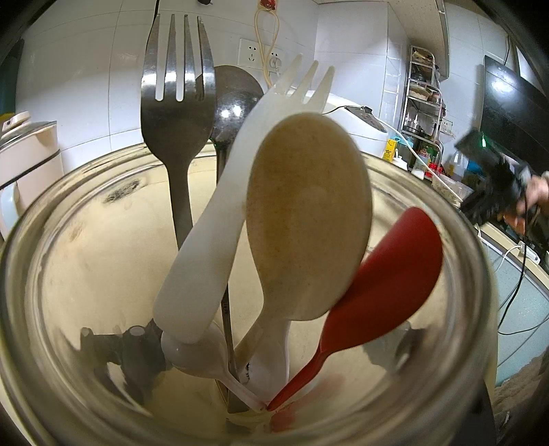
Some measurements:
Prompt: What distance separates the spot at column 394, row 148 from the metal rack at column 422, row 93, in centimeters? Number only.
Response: 35.4

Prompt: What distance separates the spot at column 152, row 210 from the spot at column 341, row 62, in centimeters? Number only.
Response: 72.1

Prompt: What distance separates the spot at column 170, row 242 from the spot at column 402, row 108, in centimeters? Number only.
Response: 96.8

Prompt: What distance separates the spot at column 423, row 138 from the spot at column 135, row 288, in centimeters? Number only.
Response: 101.9

